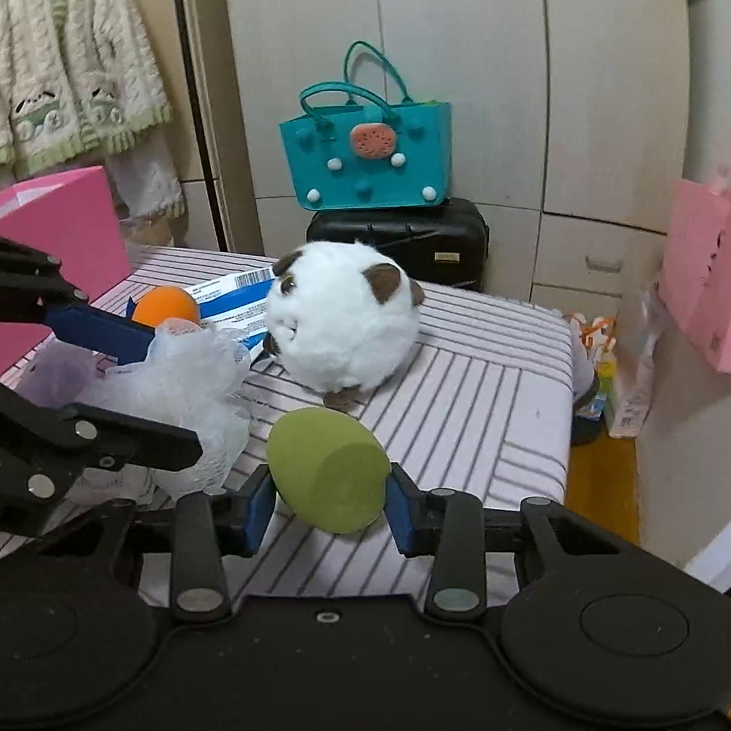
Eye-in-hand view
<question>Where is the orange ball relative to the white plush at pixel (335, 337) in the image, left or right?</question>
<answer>left</answer>
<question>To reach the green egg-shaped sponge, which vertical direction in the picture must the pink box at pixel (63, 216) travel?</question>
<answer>down</answer>
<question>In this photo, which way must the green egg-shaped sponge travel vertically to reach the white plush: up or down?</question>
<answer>up</answer>
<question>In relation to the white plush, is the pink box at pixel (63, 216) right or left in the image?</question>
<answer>left</answer>
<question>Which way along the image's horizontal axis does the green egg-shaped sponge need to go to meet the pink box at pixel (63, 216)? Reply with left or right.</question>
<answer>left</answer>
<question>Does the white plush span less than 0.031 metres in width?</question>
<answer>Nope.</answer>
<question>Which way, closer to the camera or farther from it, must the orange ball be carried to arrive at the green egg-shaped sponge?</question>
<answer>closer</answer>
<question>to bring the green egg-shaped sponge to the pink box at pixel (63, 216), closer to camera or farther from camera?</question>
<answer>farther</answer>
